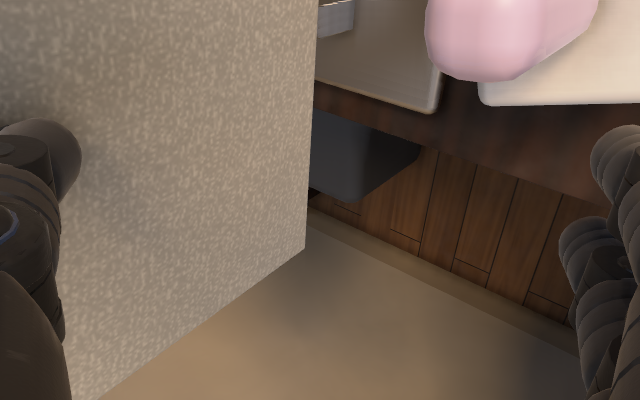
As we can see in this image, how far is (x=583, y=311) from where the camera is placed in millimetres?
129

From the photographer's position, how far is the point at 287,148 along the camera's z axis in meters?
0.282

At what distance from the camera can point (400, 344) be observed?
46.24 inches

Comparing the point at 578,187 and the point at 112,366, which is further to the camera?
the point at 578,187

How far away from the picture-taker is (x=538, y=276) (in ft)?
4.104

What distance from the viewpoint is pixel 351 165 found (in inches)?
41.62

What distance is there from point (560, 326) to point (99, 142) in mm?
1303

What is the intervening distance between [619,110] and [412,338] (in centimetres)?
87.5

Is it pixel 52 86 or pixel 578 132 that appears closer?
pixel 52 86

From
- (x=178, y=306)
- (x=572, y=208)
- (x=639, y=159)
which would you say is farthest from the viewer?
(x=572, y=208)

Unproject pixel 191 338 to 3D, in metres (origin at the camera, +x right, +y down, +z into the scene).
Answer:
(-0.288, 0.311, 1.152)

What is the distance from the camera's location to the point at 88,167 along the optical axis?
7.35 inches

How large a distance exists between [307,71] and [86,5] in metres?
0.127

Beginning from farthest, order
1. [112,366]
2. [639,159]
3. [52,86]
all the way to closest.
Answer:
1. [112,366]
2. [52,86]
3. [639,159]

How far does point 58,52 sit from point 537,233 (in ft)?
3.968

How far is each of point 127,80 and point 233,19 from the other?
0.056m

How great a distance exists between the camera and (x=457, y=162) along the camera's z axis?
4.145 feet

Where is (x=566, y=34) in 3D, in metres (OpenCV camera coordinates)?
(0.112, -0.075, 0.233)

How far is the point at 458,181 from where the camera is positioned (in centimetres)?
128.2

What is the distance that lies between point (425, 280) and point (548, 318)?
0.312m

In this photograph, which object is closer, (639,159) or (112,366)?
(639,159)

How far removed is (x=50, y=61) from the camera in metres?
0.162

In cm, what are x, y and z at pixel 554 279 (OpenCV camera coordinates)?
(56.1, 19.0, 122.8)
